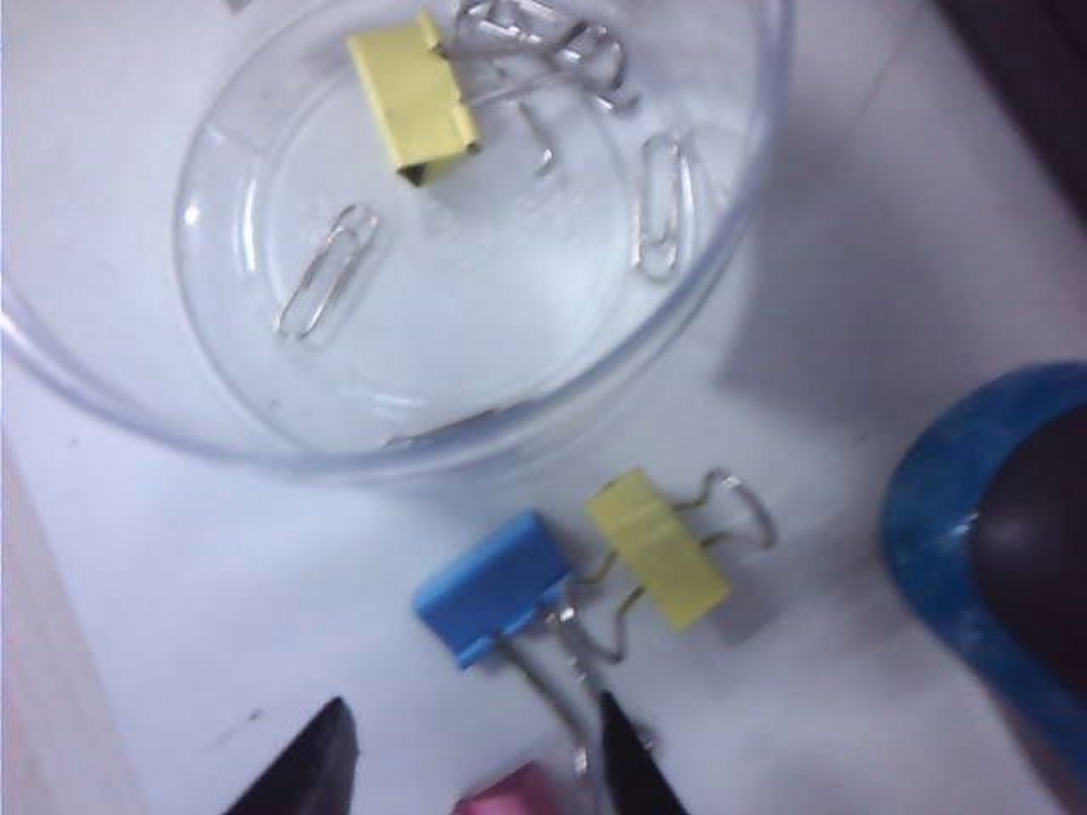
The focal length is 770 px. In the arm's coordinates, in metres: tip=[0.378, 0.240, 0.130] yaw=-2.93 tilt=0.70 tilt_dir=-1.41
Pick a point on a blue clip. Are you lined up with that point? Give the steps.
Blue clip: at (493, 590)
Where the gripper would land if it went straight down: (494, 654)
Offset right in the image ≈ -0.001 m
Offset up in the image ≈ 0.011 m
Image right, in the arm's axes = (cos(yaw), sin(yaw)) = (cos(-2.93), sin(-2.93)) = (-0.978, -0.210)
Image up, in the arm's axes = (-sin(yaw), cos(yaw)) = (0.210, -0.978)
Move = offset right × image right + offset up × image up = -0.001 × (-0.978, -0.210) + 0.011 × (0.210, -0.978) = (0.003, -0.011) m
New position = tip + move = (0.378, 0.240) + (0.003, -0.011) = (0.381, 0.229) m
Distance to move = √(0.003² + (-0.011)²) = 0.011 m
Lined up (within 0.02 m)? 0.011 < 0.02, so yes
